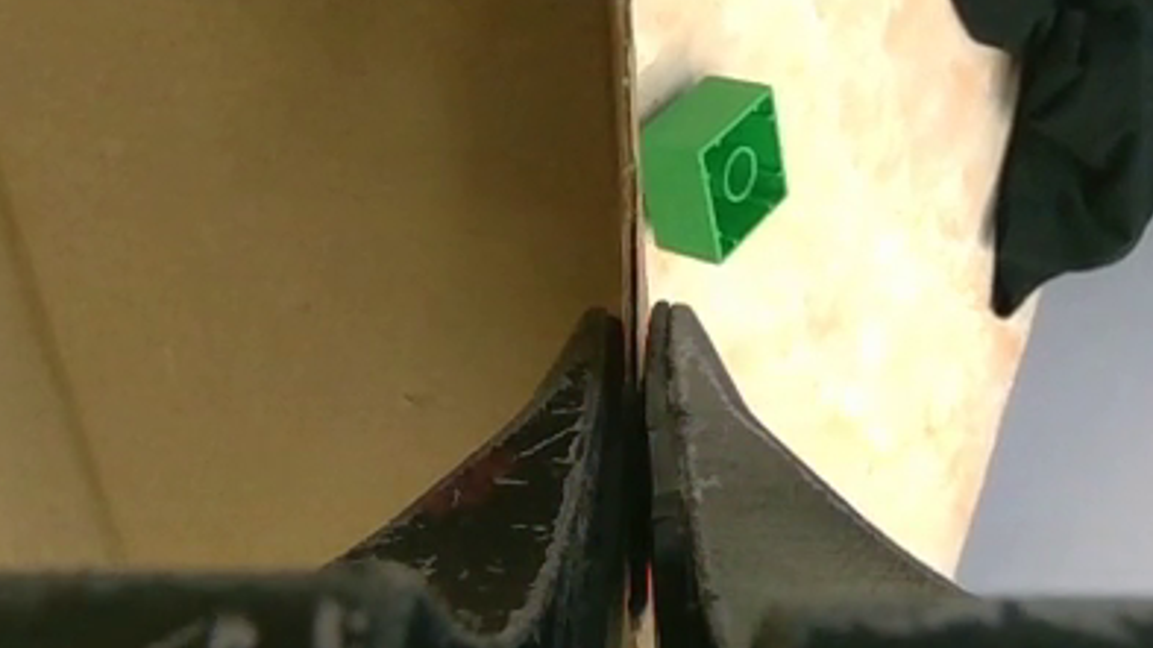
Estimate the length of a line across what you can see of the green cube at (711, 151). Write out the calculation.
True size ≈ 4.2 cm
Edge pixels: (706, 80), (719, 259)
Size in pixels = sqrt((719 - 706)^2 + (259 - 80)^2) = 179 px
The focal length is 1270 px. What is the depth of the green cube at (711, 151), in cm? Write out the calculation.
Depth = focal length * true size / size in pixels = 1270 * 4.2 / 179 = 29.8 cm
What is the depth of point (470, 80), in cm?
15.9
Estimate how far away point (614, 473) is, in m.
0.099
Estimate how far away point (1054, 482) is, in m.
0.603
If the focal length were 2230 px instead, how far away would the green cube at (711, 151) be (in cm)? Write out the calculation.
Depth = focal length * true size / size in pixels = 2230 * 4.2 / 179 = 52.3 cm
